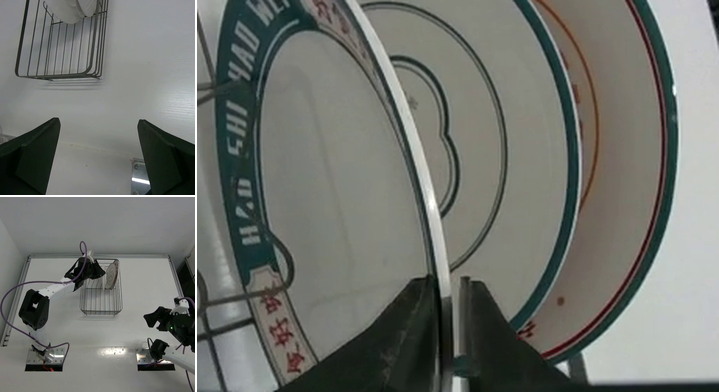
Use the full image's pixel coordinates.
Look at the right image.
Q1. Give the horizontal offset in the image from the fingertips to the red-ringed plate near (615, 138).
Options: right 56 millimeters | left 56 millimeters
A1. right 56 millimeters

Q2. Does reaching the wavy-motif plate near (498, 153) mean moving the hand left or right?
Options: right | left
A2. right

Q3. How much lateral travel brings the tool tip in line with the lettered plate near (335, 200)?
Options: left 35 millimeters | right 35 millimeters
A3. left 35 millimeters

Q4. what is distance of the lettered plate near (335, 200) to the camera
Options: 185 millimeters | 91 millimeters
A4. 185 millimeters

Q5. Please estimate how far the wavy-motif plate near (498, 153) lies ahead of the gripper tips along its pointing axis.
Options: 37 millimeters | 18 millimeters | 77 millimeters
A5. 77 millimeters

